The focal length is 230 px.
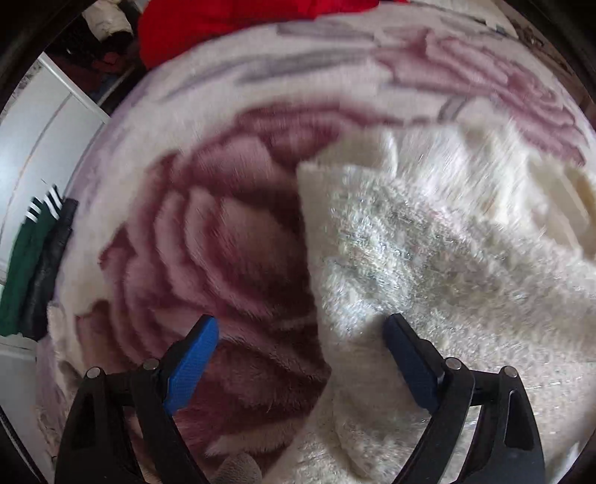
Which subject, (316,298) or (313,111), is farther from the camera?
(313,111)

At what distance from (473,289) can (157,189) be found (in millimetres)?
272

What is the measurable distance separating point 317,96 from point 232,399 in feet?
0.86

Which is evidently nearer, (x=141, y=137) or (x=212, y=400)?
(x=212, y=400)

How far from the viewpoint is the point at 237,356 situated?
127 millimetres

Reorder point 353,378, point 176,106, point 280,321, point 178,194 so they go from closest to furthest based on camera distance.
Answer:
point 353,378 → point 280,321 → point 178,194 → point 176,106

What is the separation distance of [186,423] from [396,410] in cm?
14.2

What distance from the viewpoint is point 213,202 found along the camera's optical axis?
6.45 inches

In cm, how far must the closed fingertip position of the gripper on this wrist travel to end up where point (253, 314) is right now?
2.8

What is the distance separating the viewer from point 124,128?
288 mm

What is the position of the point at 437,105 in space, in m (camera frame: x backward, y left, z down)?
(-0.160, -0.136, -0.145)

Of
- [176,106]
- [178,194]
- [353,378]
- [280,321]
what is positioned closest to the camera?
[353,378]

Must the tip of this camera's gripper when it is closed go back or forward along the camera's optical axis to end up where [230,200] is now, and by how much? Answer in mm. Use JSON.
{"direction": "forward", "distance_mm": 31}

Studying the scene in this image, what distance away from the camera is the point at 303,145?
169mm

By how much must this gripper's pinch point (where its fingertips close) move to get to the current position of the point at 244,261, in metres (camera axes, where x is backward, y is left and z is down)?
(-0.016, 0.035, -0.028)

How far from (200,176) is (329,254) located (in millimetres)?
136

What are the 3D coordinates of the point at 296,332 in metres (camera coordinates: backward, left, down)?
(-0.126, 0.001, 0.046)

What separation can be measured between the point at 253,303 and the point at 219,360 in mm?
45

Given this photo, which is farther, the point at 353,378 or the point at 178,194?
the point at 178,194

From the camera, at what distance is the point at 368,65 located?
191mm

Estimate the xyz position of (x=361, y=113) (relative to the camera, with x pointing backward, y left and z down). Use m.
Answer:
(-0.170, -0.055, -0.122)

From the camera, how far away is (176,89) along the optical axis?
0.899 feet

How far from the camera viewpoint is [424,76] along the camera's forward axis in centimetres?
17.4

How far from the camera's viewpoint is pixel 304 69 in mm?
205

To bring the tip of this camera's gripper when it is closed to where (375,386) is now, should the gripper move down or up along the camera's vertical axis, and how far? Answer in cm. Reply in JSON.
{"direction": "down", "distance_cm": 2.9}

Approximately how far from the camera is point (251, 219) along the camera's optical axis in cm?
15.5

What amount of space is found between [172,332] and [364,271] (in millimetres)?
136
